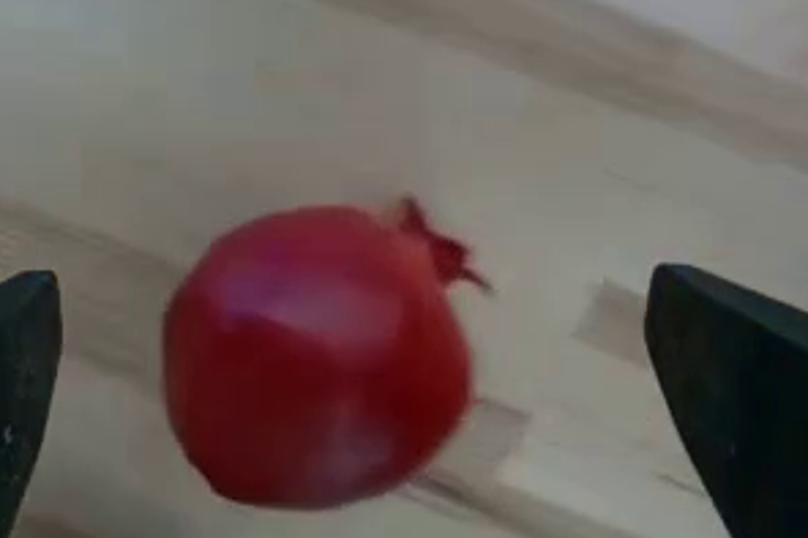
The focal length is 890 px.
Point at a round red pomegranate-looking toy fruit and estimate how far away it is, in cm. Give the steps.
Pixel: (318, 356)
Edges: (162, 370), (467, 345)
Size in pixels = sqrt((467 - 162)**2 + (370 - 345)**2) = 306 px
Real size ~ 4.4 cm
Depth = focal length * real size / size in pixels = 890 * 4.4 / 306 = 12.8 cm
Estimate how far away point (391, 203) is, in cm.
15.7
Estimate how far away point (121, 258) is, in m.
0.162
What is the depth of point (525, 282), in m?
0.159
